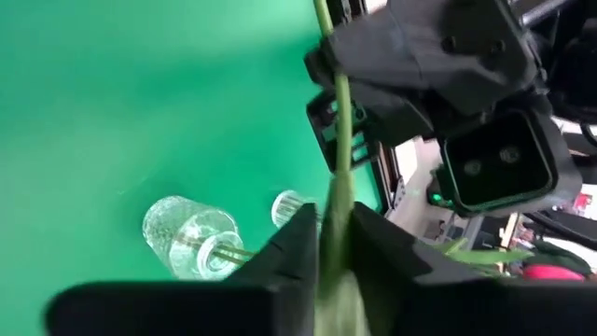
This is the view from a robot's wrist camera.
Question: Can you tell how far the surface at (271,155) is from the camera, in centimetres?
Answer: 42.1 centimetres.

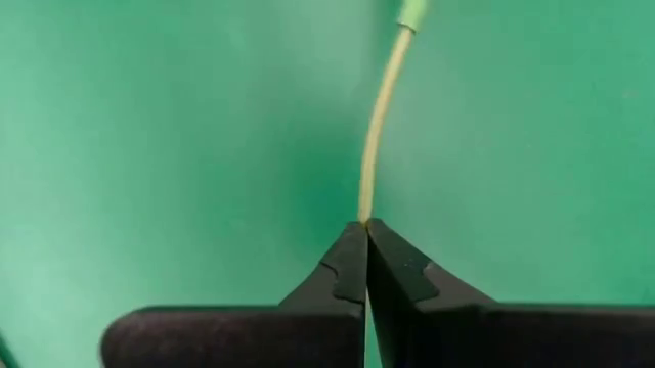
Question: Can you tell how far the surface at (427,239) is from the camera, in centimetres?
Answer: 13.8 centimetres.

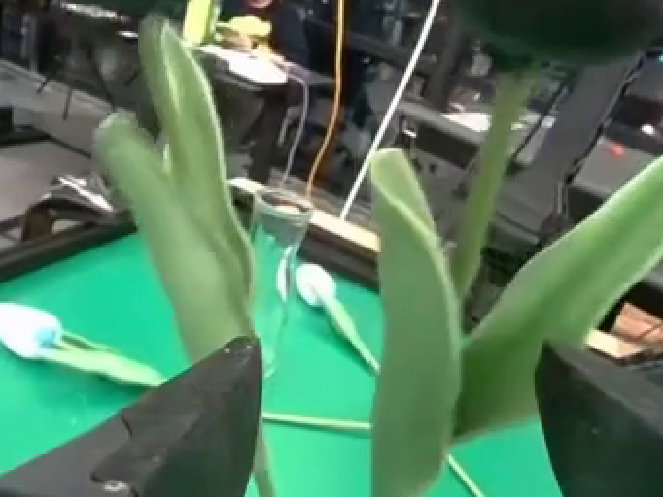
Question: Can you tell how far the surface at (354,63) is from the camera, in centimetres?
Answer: 342.1 centimetres.

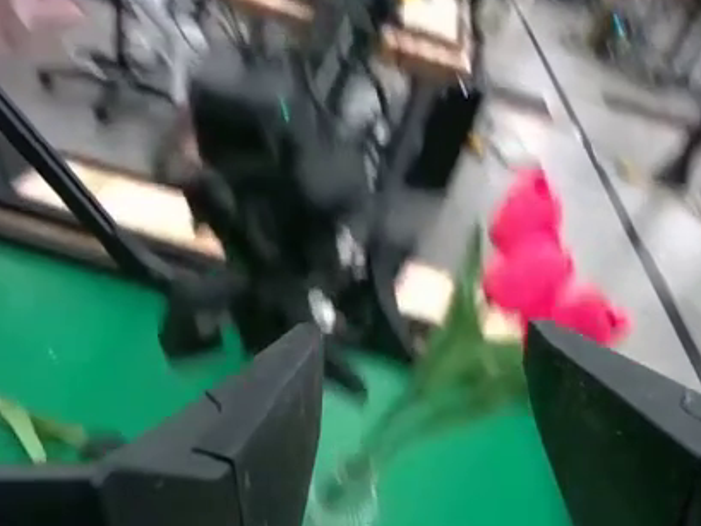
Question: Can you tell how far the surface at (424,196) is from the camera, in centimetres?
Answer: 267.1 centimetres.

